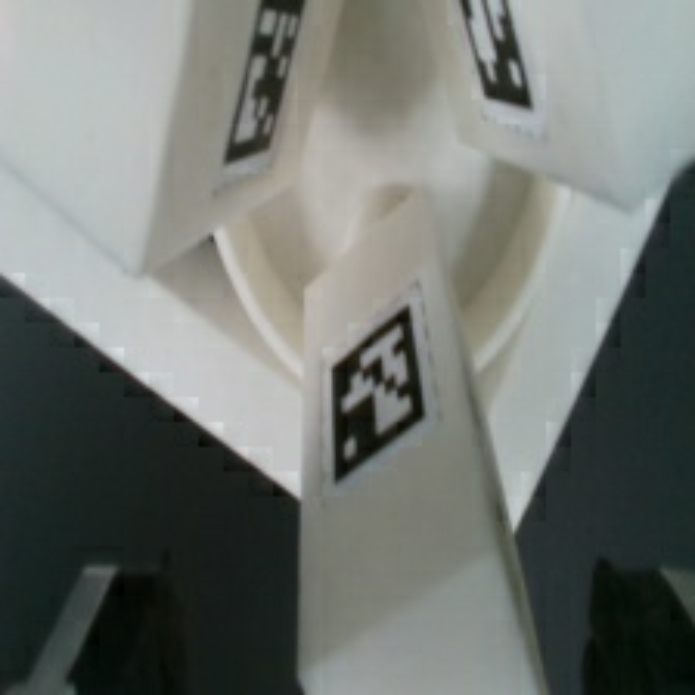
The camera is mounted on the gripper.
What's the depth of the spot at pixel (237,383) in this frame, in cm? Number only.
14.8
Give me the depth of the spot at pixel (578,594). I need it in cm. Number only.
19.5
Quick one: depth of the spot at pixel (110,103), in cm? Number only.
6.7
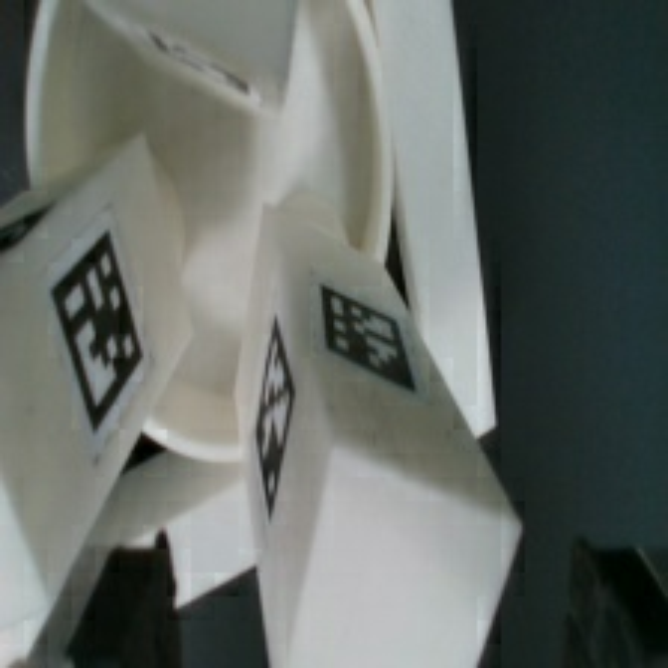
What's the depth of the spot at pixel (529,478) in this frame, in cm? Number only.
20.5
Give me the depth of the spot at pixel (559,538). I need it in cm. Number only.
21.4
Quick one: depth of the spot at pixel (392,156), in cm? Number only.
13.6
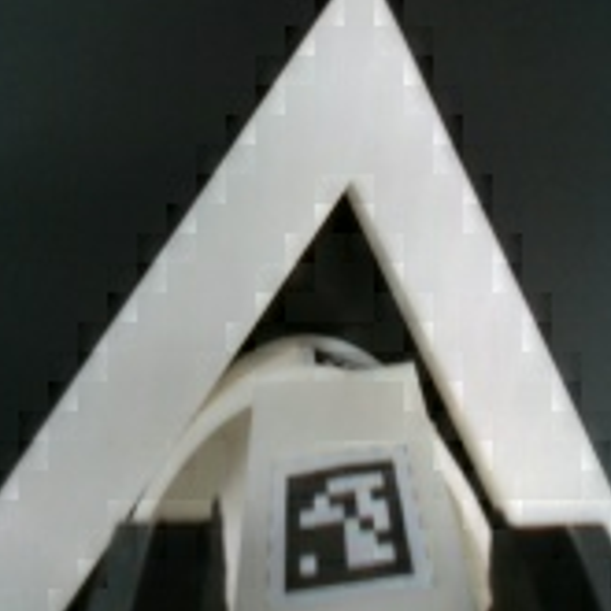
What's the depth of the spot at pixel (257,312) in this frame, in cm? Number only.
13.5
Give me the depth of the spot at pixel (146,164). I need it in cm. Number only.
16.2
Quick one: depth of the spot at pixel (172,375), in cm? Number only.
13.5
